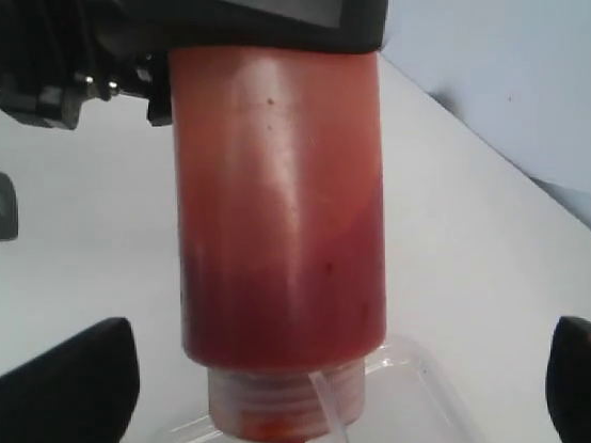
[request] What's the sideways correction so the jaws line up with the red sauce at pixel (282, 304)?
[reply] 1.2 centimeters to the left.
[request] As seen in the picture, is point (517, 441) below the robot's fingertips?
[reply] Yes.
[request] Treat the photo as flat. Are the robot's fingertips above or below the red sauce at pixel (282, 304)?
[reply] Below.
